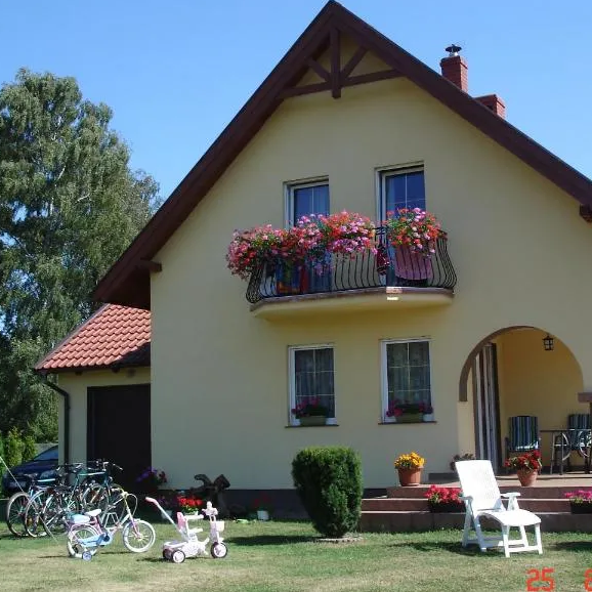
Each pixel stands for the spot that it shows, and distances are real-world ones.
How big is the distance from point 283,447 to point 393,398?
6.85 feet

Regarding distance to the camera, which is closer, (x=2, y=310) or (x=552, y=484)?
(x=552, y=484)

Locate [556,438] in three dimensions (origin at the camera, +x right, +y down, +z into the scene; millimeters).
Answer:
(4353, 2386, 16618)

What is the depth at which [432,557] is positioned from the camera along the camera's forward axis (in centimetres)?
1085

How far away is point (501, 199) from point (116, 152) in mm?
22555

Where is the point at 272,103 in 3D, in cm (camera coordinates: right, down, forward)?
(-40, -332, 1721)

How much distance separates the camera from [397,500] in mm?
13981

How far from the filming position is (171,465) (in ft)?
58.3

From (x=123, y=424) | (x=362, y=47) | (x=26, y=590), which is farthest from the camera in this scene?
(x=123, y=424)

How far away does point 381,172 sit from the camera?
1678 centimetres

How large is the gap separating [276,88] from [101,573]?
9313mm

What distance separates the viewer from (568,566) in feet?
32.5

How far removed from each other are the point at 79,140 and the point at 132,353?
53.4ft

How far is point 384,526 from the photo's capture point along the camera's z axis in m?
13.6

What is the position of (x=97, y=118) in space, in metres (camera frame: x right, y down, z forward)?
(-7.18, -6.44, 36.14)

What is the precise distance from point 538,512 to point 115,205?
2475 cm

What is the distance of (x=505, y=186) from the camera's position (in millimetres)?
15553

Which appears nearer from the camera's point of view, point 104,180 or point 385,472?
point 385,472

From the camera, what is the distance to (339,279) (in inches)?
640

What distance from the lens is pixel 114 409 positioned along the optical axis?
20026 mm

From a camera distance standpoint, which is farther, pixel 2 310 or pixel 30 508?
pixel 2 310

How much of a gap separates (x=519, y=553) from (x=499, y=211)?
6.30m

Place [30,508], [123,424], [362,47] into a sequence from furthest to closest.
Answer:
[123,424] > [362,47] > [30,508]
